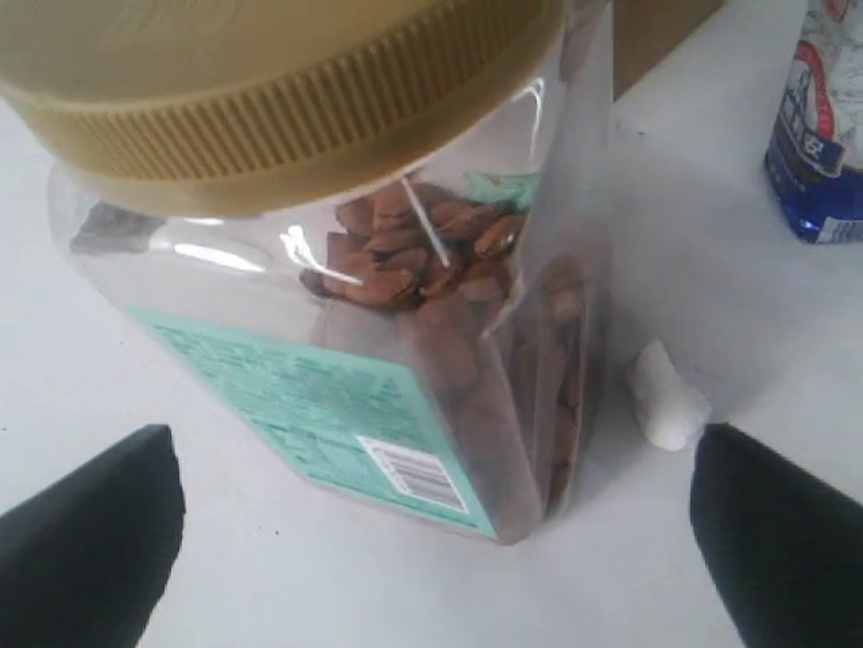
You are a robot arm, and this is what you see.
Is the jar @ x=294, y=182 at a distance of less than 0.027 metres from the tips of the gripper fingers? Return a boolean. False
